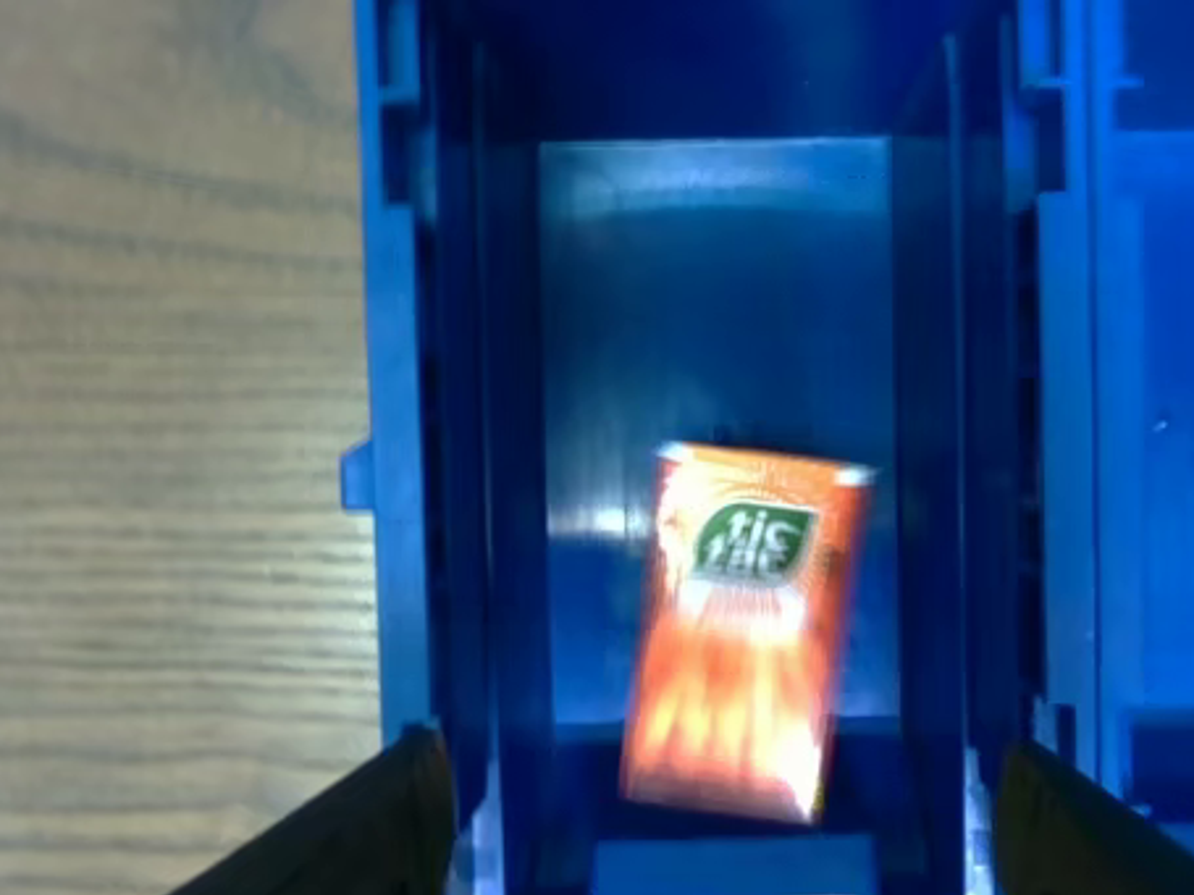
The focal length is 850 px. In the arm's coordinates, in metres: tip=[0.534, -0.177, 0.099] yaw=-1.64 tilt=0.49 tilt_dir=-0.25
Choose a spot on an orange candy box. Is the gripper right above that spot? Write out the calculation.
Orange candy box: pixel (743, 631)
Spot straight below the gripper: (696, 664)
Gap right in the image ≈ 0.009 m
Gap up in the image ≈ 0.007 m
Image right, in the arm's axes = (cos(yaw), sin(yaw)) = (cos(-1.64), sin(-1.64)) = (-0.069, -0.998)
Image up, in the arm's axes = (-sin(yaw), cos(yaw)) = (0.998, -0.069)
Move = gap right × image right + gap up × image up = 0.009 × (-0.069, -0.998) + 0.007 × (0.998, -0.069) = (0.006, -0.009) m
Goal = tip + move = (0.534, -0.177) + (0.006, -0.009) = (0.540, -0.186) m
Distance to move = √(0.006² + (-0.009)²) = 0.011 m
Lined up (within 0.02 m)? 0.011 < 0.02, so yes
